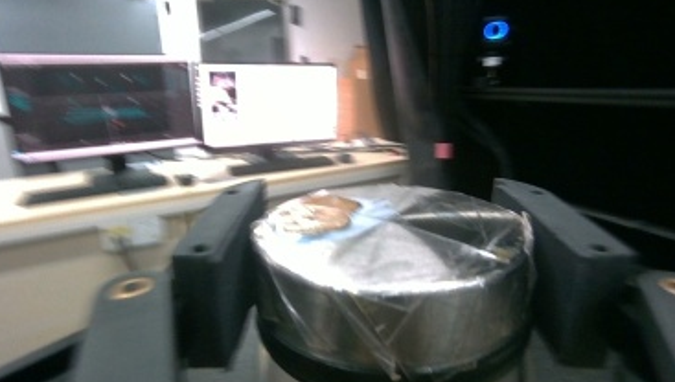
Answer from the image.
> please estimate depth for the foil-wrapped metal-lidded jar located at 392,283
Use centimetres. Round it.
About 7 centimetres.
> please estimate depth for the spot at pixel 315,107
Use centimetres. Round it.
About 189 centimetres.
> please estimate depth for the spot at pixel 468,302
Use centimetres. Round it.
About 7 centimetres.
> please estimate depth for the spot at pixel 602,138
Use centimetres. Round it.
About 107 centimetres.
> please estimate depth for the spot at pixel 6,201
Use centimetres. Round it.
About 131 centimetres.
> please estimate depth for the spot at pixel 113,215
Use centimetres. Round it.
About 125 centimetres.
